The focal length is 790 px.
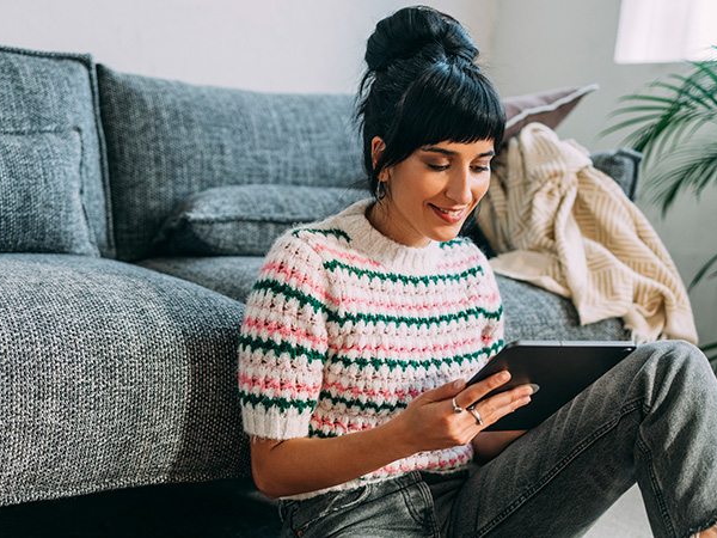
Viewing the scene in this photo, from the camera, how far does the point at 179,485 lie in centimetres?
148

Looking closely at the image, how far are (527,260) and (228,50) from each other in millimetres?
1081

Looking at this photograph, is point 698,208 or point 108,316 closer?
point 108,316

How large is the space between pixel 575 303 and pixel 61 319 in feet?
3.21

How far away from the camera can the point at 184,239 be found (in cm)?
160

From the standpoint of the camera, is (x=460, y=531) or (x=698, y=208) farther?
(x=698, y=208)

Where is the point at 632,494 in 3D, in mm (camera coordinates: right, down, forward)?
(547, 449, 1580)

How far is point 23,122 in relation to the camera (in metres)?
1.49

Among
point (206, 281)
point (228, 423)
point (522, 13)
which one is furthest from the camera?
point (522, 13)

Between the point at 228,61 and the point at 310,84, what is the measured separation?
292 millimetres

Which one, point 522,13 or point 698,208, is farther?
point 522,13

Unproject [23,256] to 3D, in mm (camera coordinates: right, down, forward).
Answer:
(-586, -22, 1370)

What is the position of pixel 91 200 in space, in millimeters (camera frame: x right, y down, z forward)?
(-547, -141, 1606)

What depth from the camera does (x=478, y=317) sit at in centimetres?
104

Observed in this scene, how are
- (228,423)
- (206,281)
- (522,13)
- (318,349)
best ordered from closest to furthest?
1. (318,349)
2. (228,423)
3. (206,281)
4. (522,13)

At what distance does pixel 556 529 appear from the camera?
916 mm

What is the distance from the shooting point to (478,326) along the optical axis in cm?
104

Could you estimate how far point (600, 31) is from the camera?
2589 mm

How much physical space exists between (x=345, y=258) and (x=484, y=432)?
1.04 ft

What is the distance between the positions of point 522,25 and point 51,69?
1805mm

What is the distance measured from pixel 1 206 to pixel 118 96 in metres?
0.42

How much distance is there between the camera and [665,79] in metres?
2.43

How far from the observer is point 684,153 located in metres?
2.37
